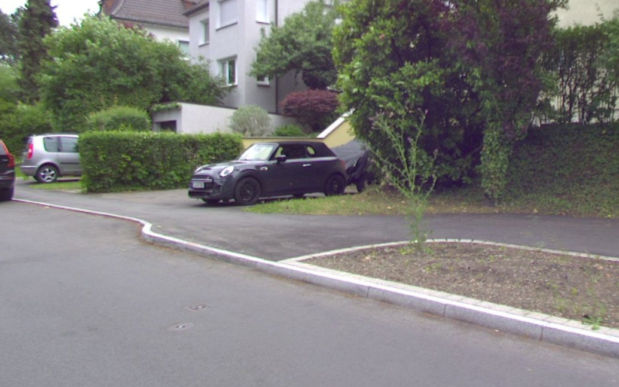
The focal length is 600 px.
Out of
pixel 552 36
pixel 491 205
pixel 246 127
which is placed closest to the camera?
pixel 552 36

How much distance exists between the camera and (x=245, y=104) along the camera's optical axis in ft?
91.3

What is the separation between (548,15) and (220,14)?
23.1 metres

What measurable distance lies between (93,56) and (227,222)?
654 inches

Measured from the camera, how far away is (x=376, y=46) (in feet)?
37.4

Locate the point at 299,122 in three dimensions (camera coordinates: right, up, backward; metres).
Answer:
(-0.39, 2.90, -25.30)

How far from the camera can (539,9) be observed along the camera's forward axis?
9.45 m

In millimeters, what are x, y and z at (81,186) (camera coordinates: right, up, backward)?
(-7032, 279, -20114)

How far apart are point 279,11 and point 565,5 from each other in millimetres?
19084

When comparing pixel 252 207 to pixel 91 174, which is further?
pixel 91 174

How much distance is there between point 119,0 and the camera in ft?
139

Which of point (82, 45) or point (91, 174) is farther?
point (82, 45)

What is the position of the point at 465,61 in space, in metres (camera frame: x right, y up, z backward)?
(3.28, 2.68, -12.09)

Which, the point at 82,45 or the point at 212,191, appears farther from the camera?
the point at 82,45

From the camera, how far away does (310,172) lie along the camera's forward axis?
1428 cm

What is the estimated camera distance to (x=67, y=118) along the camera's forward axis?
82.8 ft

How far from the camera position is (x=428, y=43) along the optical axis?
1270cm

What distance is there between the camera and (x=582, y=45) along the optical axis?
472 inches

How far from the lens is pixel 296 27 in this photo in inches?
1042

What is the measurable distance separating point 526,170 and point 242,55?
18708 millimetres

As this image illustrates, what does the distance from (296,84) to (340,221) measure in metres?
17.9

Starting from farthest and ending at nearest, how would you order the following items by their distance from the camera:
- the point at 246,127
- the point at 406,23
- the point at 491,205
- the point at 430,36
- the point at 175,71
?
1. the point at 175,71
2. the point at 246,127
3. the point at 430,36
4. the point at 406,23
5. the point at 491,205

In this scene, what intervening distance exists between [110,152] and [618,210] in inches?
529
